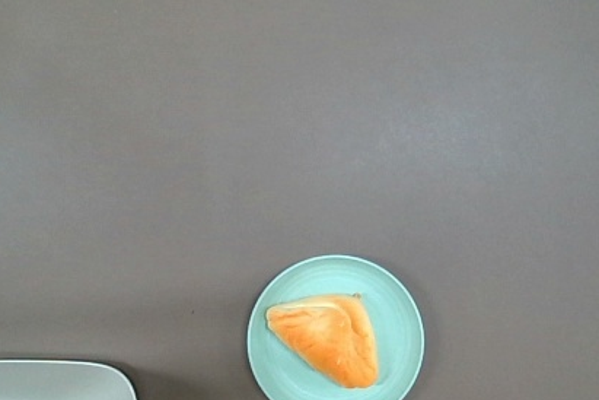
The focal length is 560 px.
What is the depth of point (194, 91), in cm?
64.2
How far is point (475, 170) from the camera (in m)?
0.645
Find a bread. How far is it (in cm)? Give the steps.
Pixel: (327, 329)
Edges: (291, 347), (375, 337)
Span in the image = √((375 − 291)² + (347 − 337)²) = 85 px
True span ≈ 9.5 cm
Distance from the camera = focal length × true span ÷ span in the image = 560 × 9.5 ÷ 85 = 62.6 cm
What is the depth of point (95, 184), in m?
0.651
